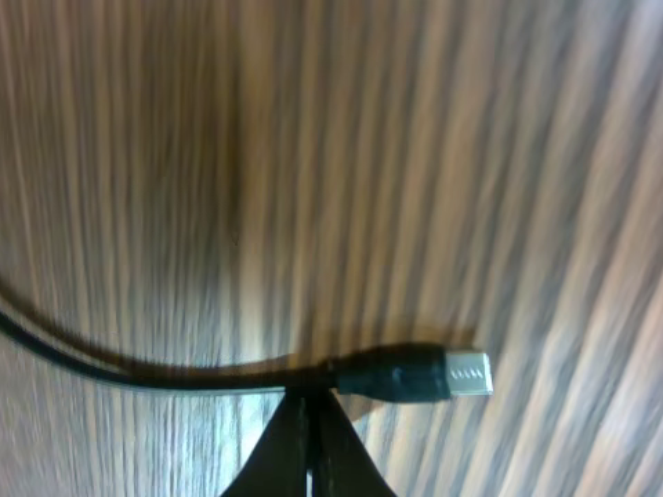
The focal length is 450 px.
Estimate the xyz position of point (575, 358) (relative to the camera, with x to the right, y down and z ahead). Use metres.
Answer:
(0.047, 0.021, 0.088)

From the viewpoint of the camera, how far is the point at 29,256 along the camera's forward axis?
8.8cm

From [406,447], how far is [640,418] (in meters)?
0.047

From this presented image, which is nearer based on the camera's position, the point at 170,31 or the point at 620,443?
the point at 170,31

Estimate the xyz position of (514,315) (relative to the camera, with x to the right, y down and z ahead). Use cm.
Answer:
(3.4, 1.3, 8.5)

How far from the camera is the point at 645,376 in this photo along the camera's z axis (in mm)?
88

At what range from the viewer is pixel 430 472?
0.329ft

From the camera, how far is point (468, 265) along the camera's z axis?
8.2 centimetres

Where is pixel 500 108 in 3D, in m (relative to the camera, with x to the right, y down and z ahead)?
(0.027, -0.022, 0.072)

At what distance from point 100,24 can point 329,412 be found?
0.251 ft

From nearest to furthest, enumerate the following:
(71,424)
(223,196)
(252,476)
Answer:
(252,476) < (223,196) < (71,424)

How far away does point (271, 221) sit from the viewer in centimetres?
8.2

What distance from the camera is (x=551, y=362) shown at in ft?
0.290

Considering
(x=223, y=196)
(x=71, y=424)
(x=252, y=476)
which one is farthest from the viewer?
(x=71, y=424)

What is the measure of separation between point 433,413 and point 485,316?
0.025 m

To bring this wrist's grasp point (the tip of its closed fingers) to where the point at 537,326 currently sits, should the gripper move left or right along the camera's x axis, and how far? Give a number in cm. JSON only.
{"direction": "right", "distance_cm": 4.3}

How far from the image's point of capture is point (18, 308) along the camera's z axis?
0.093 meters

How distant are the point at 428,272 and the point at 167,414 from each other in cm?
6.7

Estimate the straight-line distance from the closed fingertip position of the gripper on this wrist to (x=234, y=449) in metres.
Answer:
0.023

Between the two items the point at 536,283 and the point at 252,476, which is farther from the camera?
the point at 536,283

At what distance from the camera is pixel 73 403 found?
101mm

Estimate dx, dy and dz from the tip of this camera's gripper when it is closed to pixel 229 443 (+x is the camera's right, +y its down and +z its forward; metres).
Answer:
(-0.019, 0.010, 0.007)

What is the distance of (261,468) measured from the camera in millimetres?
61

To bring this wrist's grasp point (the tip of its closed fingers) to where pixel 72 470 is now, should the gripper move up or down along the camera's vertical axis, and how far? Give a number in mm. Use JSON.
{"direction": "down", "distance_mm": 21}

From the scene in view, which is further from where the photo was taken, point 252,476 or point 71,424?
point 71,424

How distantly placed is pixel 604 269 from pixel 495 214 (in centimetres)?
2.2
